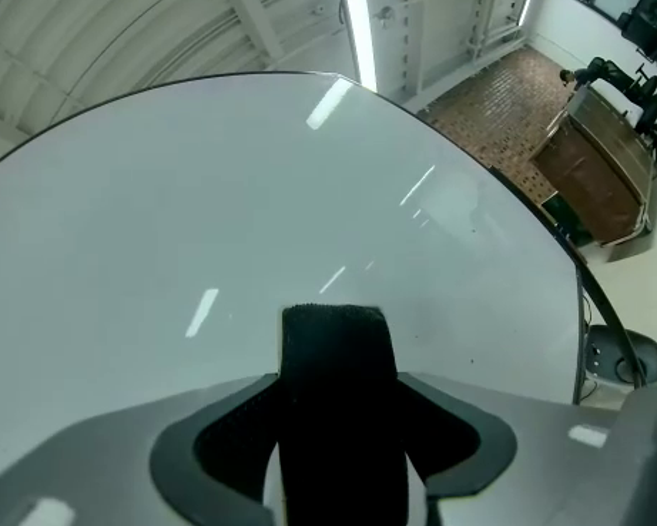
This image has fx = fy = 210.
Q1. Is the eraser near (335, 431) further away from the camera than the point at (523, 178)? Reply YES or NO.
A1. NO

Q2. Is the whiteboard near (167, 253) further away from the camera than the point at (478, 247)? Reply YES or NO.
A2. NO

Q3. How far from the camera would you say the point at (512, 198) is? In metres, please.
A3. 0.382 m

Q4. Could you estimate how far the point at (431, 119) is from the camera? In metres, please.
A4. 2.504 m

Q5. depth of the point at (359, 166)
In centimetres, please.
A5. 27.1 cm

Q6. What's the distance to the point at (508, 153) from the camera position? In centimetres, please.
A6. 217.9 cm

